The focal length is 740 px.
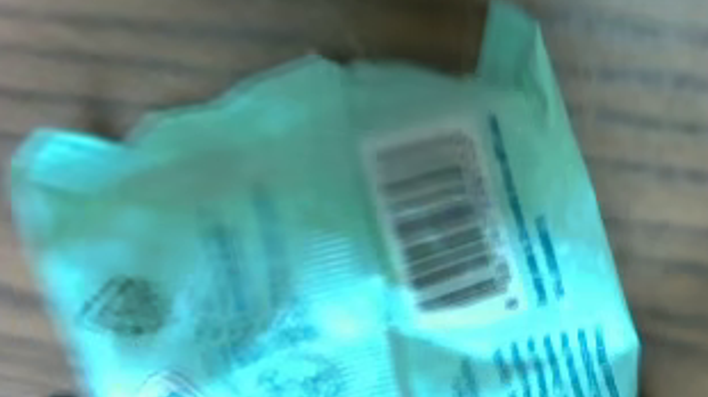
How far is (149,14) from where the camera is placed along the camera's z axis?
11.8 centimetres

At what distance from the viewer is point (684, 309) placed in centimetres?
11.8

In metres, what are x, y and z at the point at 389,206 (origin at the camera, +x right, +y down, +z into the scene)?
(0.005, 0.001, 0.102)

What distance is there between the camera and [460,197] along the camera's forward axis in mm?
102

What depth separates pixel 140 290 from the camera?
106mm

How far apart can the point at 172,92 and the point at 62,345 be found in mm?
51

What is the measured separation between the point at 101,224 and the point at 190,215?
1.3 cm

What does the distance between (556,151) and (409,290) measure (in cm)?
3.0

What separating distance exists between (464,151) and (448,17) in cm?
2.3

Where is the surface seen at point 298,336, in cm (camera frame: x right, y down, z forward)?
(-0.7, 1.9, 10.5)

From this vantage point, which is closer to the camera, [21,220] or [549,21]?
[549,21]

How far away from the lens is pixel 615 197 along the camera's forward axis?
11.4 centimetres

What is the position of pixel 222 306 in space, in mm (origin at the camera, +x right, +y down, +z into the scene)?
(-18, 15, 105)

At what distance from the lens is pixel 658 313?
0.12 m

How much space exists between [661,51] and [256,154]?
0.203 ft

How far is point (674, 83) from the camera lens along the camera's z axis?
108 mm

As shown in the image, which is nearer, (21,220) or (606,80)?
(606,80)

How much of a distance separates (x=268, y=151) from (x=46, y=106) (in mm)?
43

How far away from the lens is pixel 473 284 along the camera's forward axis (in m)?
0.10

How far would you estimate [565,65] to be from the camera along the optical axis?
0.11m

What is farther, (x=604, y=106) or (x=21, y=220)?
(x=21, y=220)
